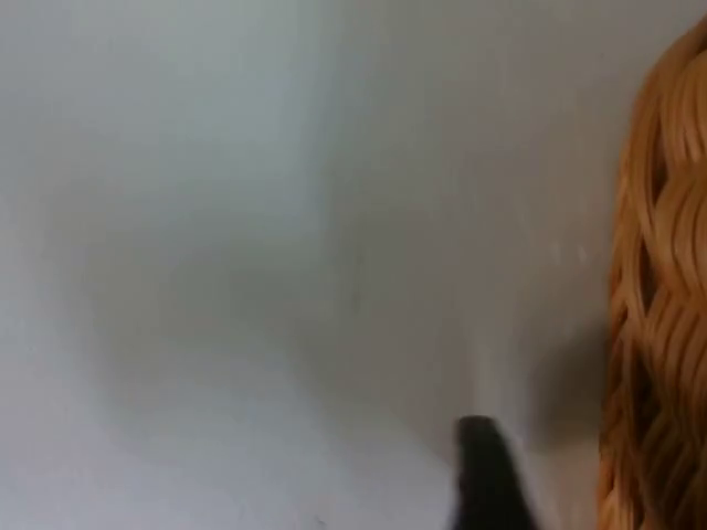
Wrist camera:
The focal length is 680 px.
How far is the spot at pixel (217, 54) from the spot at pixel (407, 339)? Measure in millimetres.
63 millimetres
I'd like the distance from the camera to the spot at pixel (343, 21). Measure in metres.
0.121 metres
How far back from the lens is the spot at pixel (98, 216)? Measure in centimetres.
11.8 centimetres
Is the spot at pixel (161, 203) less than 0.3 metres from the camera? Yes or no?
Yes
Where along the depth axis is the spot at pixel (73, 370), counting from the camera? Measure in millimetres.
122 millimetres
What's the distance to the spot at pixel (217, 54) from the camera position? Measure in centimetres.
11.7 centimetres
